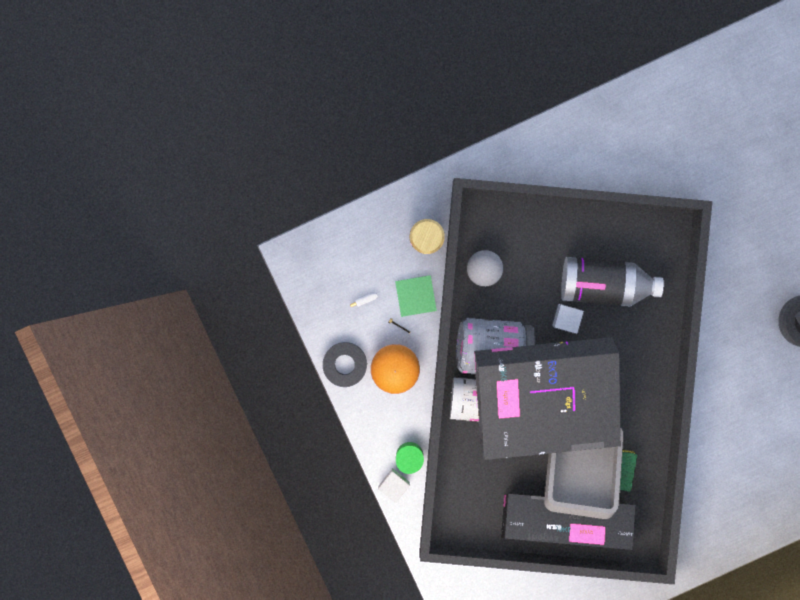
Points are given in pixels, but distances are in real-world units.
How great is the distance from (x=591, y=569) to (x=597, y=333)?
14.63 inches

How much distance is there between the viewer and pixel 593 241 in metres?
2.311

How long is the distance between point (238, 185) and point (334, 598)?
3.029 feet

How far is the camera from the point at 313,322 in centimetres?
232.0

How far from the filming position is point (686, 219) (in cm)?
230.9

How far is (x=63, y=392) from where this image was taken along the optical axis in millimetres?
1835

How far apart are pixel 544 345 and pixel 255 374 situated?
3.565 feet

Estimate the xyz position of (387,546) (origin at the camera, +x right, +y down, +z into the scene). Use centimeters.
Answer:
(-2.7, 53.8, 316.0)

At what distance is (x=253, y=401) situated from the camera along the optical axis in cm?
314.7

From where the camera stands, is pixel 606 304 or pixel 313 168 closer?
pixel 606 304

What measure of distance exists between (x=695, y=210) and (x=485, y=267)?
0.348 meters

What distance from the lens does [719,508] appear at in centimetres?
233.1

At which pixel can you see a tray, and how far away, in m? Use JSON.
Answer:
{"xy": [584, 482], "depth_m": 2.270}

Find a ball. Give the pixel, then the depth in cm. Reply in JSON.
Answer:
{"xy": [485, 268], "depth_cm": 225.7}

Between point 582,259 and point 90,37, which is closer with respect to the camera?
point 582,259

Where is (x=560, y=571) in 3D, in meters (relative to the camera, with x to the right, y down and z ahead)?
(0.250, 0.424, 2.261)

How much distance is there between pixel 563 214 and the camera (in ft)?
7.576

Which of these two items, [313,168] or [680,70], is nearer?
[680,70]

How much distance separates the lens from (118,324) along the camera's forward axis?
2325 millimetres
